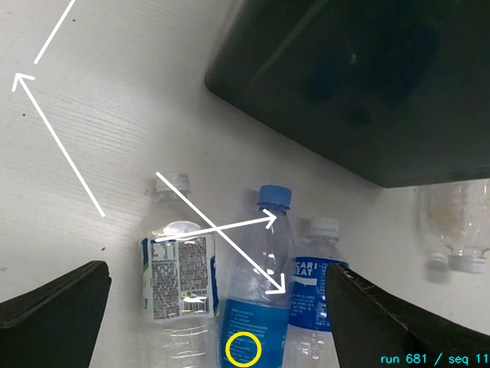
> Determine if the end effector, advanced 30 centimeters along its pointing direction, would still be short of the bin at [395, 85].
No.
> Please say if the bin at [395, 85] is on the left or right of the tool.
right
